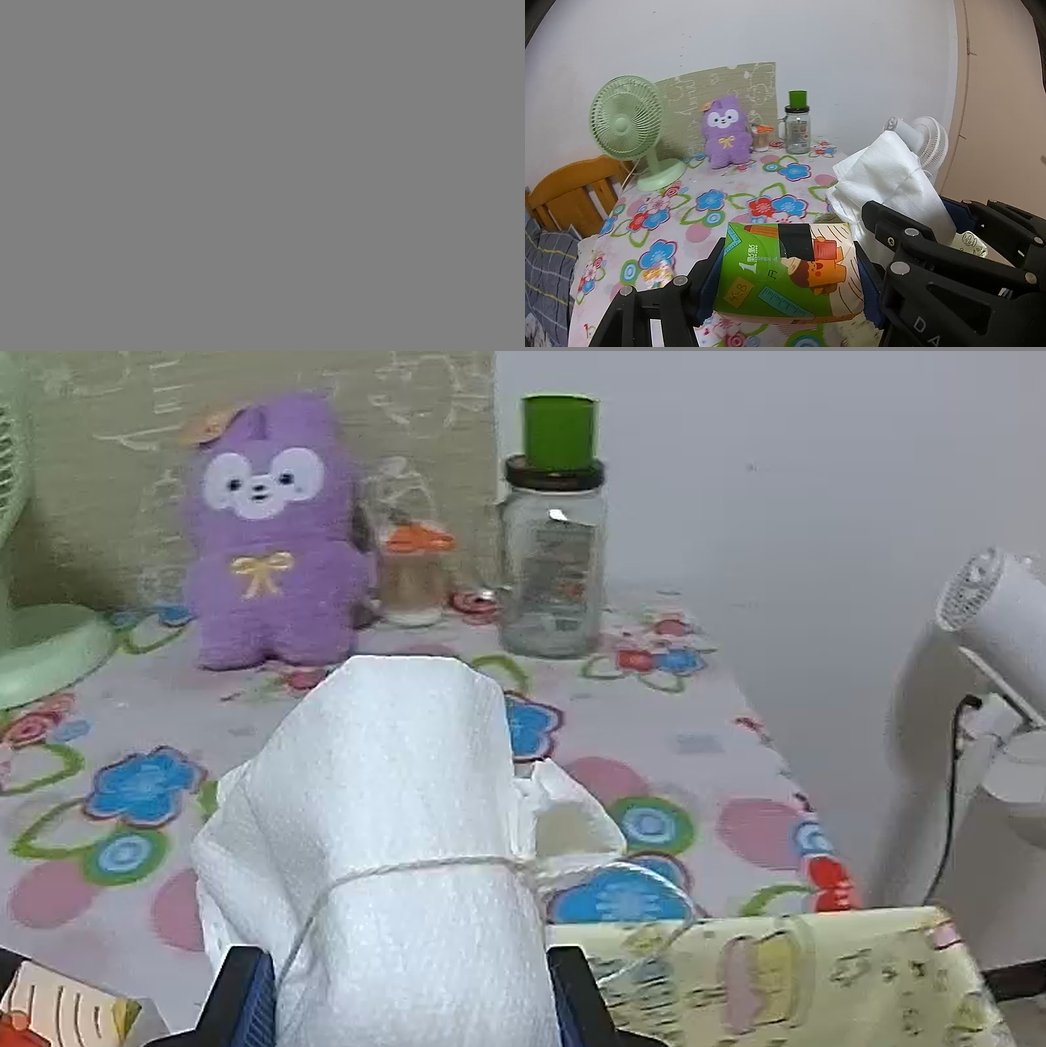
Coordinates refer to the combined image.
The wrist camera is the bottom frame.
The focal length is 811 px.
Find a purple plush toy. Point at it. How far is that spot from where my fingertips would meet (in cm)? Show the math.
Where the fingertips would meet: at (409, 990), depth ≈ 12.9 cm
Purple plush toy: at (273, 539), depth ≈ 56.8 cm
Forward = object depth - fingertip depth = 56.8 - 12.9 = 43.9 cm
Right of the fingertips ≈ -9.5 cm
Down from the fingertips ≈ -20.3 cm
Distance = √(forward² + right² + down²) = √(43.9² + (-9.5)² + (-20.3)²) = 49.3 cm
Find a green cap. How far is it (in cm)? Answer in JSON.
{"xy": [560, 432], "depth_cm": 50.5}
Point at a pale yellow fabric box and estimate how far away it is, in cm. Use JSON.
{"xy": [868, 1024], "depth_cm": 23.6}
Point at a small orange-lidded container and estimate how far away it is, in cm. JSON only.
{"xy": [415, 572], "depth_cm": 62.0}
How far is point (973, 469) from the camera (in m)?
0.611
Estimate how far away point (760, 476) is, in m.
0.640
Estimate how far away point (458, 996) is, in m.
0.090
